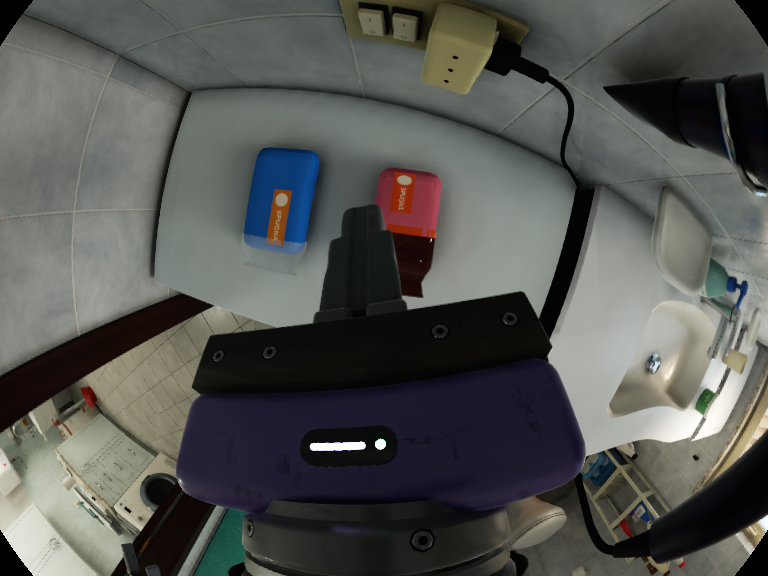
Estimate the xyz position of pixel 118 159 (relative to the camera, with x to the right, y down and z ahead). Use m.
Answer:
(-0.431, -0.208, 0.257)

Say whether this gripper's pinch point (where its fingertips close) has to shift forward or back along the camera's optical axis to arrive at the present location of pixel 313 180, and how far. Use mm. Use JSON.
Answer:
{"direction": "forward", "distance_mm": 194}

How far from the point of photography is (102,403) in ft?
5.44

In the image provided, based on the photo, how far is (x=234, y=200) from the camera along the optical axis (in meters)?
0.38

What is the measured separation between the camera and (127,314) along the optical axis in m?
0.37

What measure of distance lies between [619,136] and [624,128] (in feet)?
0.07

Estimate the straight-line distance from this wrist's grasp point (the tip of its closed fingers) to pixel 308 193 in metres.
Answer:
0.23

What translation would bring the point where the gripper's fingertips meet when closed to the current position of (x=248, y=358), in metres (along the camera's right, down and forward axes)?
(-0.026, 0.052, -0.085)

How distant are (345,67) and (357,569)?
0.39 m

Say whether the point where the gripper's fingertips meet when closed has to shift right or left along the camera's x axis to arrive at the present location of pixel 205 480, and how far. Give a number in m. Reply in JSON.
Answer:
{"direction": "left", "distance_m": 0.029}

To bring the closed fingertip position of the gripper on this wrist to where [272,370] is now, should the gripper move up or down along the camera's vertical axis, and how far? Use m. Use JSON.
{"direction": "down", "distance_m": 0.054}

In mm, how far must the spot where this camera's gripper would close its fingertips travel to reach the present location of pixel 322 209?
255

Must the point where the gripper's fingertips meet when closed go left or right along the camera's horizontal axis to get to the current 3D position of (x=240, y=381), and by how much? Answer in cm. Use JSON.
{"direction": "left", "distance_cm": 2.6}

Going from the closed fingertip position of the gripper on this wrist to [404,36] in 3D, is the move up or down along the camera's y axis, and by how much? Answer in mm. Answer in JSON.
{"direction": "up", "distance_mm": 180}

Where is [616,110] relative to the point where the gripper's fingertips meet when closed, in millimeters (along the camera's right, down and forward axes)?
(236, -139, 6)

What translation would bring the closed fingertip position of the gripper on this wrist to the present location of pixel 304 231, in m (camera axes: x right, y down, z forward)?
(-0.099, -0.044, 0.210)

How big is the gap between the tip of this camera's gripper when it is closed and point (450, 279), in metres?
0.27

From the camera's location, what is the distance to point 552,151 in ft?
1.04

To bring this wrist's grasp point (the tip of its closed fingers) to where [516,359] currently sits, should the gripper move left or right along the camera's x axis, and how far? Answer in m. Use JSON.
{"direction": "right", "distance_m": 0.040}

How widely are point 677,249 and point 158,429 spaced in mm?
3100
